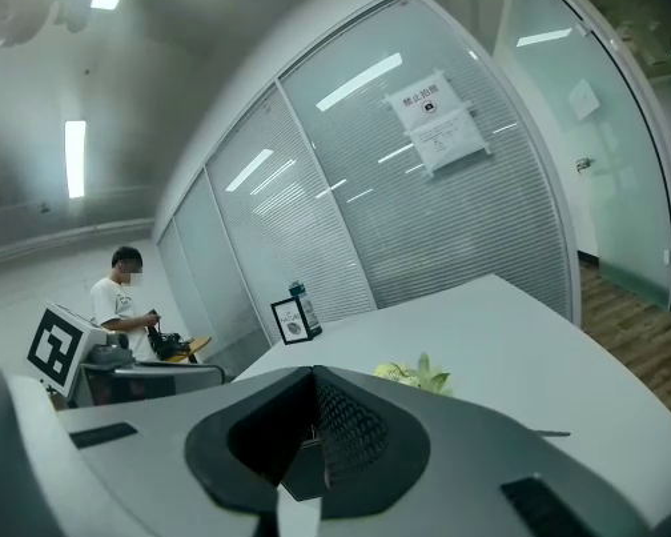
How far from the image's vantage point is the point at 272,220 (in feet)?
4.624

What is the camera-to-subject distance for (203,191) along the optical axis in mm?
1766

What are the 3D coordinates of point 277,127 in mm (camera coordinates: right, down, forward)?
(-392, -1006, 1213)

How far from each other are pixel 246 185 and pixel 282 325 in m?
1.199

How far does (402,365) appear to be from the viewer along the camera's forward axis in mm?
381

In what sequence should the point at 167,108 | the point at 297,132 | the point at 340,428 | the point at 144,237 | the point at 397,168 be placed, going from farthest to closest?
the point at 144,237 > the point at 167,108 > the point at 297,132 > the point at 397,168 > the point at 340,428

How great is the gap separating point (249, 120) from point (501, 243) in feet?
6.182

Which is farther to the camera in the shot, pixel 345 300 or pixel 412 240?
pixel 345 300

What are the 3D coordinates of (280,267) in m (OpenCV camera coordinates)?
(-0.415, -0.010, 1.472)

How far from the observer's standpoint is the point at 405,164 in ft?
3.101

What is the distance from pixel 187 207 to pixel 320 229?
190.7 centimetres

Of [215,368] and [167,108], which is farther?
[167,108]

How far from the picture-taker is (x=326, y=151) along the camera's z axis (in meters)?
1.108

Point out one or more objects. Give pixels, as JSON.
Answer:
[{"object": "person", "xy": [125, 305]}]

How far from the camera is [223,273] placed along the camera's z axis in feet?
6.131

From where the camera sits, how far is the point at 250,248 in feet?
5.206

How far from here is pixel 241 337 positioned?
1978 mm

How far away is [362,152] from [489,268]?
2.921 feet
